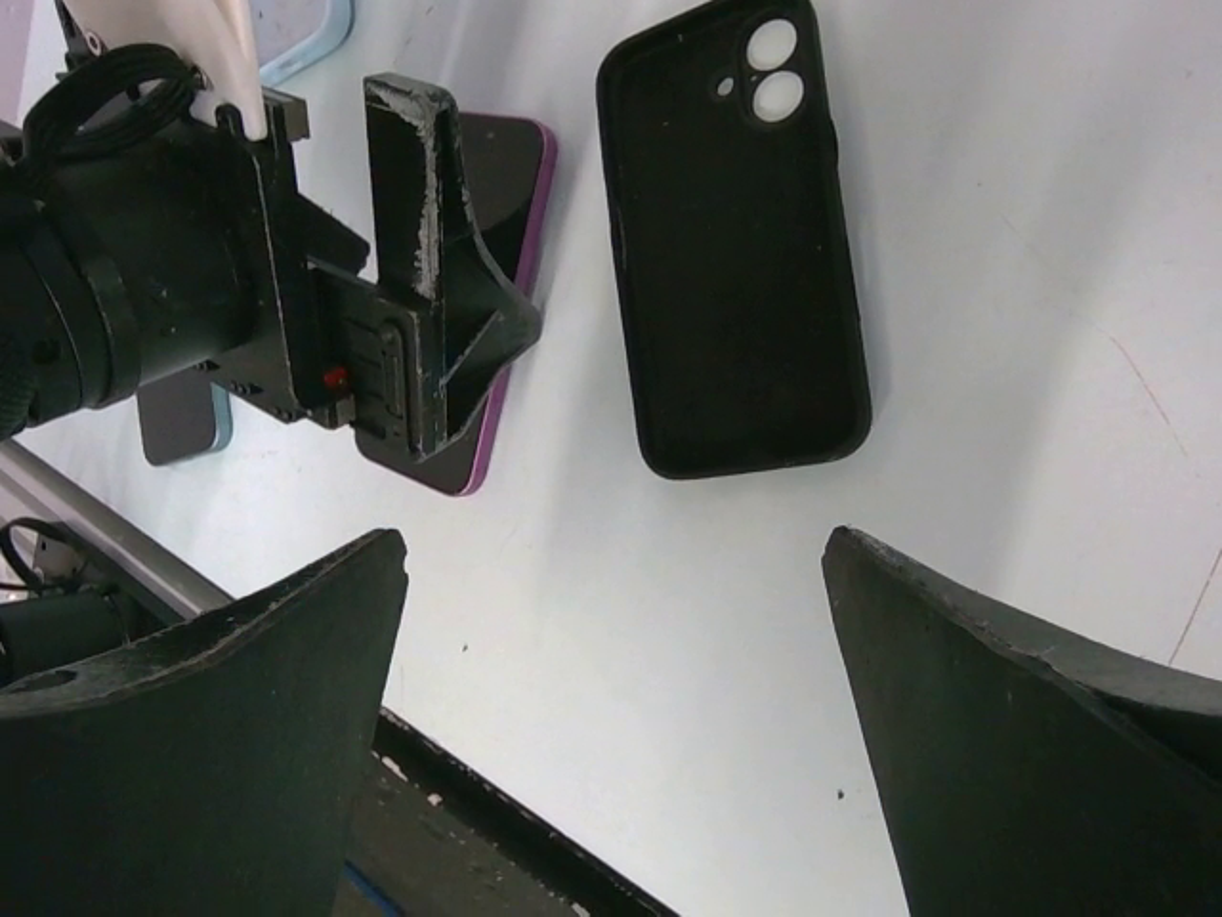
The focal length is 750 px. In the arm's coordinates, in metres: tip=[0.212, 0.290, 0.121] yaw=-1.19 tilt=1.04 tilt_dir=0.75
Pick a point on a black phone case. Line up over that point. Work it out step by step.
Black phone case: pixel (728, 211)
Where the gripper would land: (781, 512)
Offset right in the image ≈ -0.014 m
Offset up in the image ≈ 0.098 m
Image right, in the arm's axes = (cos(yaw), sin(yaw)) = (cos(-1.19), sin(-1.19)) = (0.372, -0.928)
Image up, in the arm's axes = (-sin(yaw), cos(yaw)) = (0.928, 0.372)
Move = offset right × image right + offset up × image up = -0.014 × (0.372, -0.928) + 0.098 × (0.928, 0.372) = (0.086, 0.049) m
New position = tip + move = (0.212, 0.290) + (0.086, 0.049) = (0.298, 0.339) m
Distance to move = √(0.086² + 0.049²) = 0.099 m
Already lined up (within 0.02 m)? 0.099 ≥ 0.02, so no
